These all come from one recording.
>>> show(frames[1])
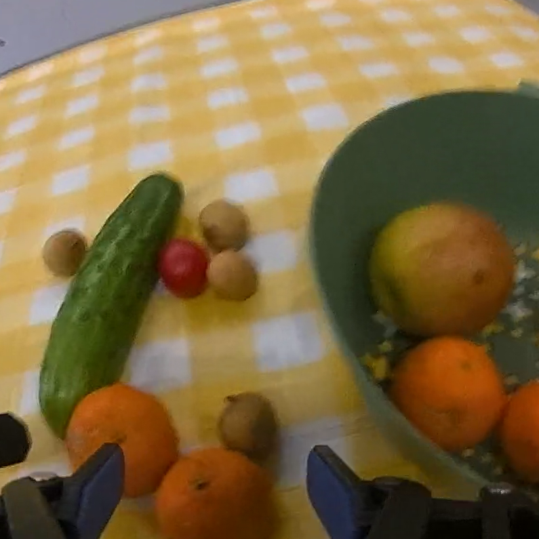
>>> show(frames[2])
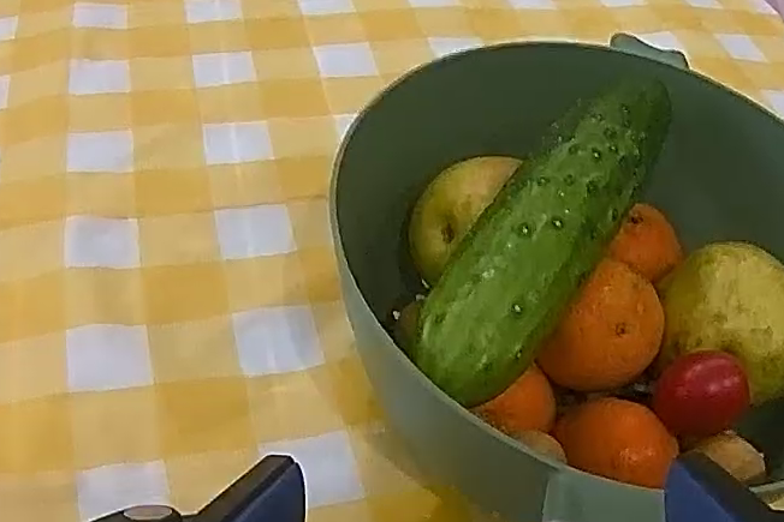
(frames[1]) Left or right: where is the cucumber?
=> Left.
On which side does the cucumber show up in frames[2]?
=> Right.
